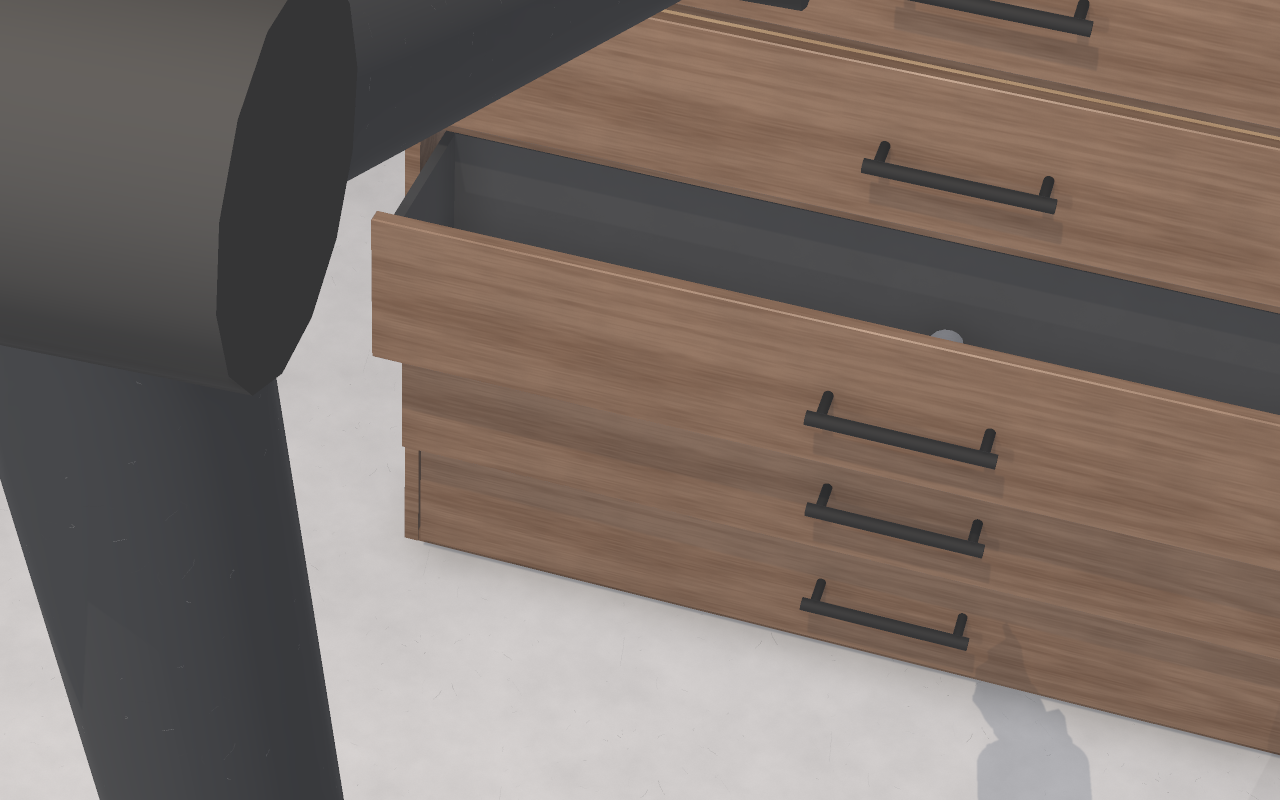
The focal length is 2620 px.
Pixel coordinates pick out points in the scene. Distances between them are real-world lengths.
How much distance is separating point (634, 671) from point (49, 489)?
71.64 inches

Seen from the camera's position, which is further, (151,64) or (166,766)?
(166,766)

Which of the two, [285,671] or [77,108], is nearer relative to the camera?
[77,108]

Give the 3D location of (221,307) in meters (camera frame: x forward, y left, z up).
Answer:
(0.333, 0.053, 0.012)

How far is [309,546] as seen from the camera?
2283 millimetres

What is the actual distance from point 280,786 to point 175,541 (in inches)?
3.30

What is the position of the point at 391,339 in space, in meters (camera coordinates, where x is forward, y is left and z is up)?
(1.987, 0.188, 0.046)

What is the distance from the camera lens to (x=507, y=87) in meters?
0.510

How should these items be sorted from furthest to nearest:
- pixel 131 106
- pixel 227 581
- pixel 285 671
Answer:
pixel 285 671 > pixel 227 581 > pixel 131 106

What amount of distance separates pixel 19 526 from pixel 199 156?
0.354 feet

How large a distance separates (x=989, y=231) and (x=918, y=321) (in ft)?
0.486

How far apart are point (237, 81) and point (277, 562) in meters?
0.116

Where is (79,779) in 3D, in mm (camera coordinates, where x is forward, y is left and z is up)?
(2068, 442, -300)

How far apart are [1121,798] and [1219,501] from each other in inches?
14.22

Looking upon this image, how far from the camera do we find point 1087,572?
6.631 ft

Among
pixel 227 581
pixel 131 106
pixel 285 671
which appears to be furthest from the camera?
pixel 285 671

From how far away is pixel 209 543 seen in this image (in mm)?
401

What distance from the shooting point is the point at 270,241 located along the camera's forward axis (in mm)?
349

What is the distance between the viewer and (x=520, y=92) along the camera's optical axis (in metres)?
1.949

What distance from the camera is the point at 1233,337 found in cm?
196.1

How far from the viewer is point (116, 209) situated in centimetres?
32.8

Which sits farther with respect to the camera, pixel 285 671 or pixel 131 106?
pixel 285 671

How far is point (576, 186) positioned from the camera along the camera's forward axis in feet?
6.721
